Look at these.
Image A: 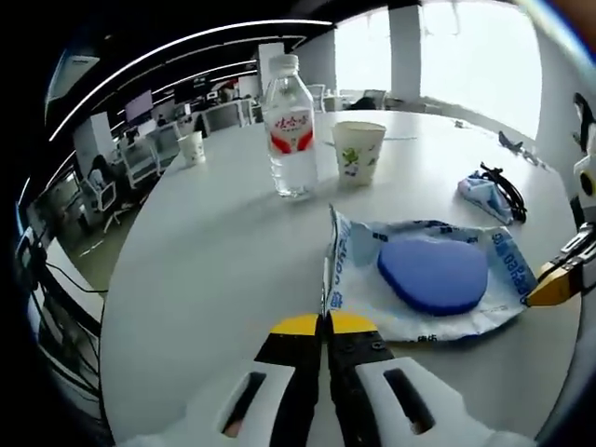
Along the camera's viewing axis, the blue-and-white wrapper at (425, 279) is 130 millimetres out.
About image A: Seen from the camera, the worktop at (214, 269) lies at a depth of 166 millimetres.
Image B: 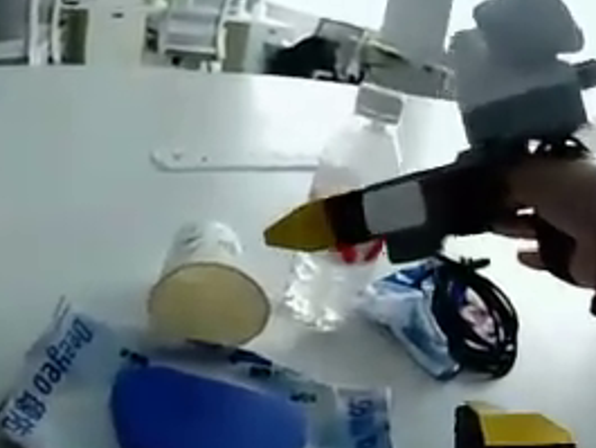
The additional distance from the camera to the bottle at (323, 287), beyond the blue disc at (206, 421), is 90 millimetres.
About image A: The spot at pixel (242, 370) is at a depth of 55 millimetres.
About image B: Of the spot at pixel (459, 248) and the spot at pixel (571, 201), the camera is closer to the spot at pixel (571, 201).
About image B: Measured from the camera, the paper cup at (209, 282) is 278 millimetres away.
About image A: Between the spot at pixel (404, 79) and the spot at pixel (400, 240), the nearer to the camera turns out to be the spot at pixel (400, 240).
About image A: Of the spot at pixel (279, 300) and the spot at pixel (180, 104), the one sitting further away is the spot at pixel (180, 104).
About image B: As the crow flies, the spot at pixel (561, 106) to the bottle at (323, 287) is 194 millimetres.
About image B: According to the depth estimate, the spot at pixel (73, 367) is 238 millimetres from the camera.
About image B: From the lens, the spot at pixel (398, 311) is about 361 millimetres away.
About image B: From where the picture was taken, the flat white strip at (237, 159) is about 623 millimetres away.
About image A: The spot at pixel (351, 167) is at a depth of 250 millimetres.
